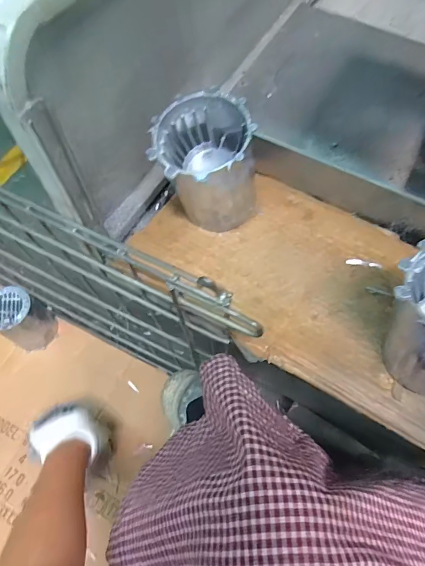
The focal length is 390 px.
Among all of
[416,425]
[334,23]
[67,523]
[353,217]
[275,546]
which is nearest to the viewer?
[275,546]

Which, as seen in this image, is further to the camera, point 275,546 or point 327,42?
point 327,42

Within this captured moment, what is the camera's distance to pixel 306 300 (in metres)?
0.408

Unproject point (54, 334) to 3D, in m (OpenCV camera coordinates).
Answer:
(-0.321, 0.107, 0.800)

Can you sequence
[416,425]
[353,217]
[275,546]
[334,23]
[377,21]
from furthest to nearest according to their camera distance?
[377,21]
[334,23]
[353,217]
[416,425]
[275,546]

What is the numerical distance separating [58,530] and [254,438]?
24.1cm

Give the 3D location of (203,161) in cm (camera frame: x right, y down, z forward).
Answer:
(-0.9, -13.0, 42.5)

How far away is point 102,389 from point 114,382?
0.083ft

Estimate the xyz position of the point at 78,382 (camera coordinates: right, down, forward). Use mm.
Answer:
(-263, 197, 763)

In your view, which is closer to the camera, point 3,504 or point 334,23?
point 334,23

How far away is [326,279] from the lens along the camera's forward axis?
1.370 ft

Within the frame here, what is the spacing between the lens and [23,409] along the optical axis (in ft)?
2.456

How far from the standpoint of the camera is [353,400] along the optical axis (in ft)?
1.176

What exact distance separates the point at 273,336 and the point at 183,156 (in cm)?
21.1

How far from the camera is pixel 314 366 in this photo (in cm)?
37.1

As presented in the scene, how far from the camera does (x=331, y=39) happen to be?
500 mm

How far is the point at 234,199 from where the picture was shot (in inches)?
15.82

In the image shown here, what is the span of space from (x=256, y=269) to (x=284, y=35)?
1.069 feet

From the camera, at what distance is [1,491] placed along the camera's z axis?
0.684 metres

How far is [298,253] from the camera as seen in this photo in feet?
1.419

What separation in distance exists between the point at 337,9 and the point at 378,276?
0.618 metres

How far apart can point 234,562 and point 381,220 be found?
376 mm

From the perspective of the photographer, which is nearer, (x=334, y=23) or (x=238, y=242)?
(x=238, y=242)
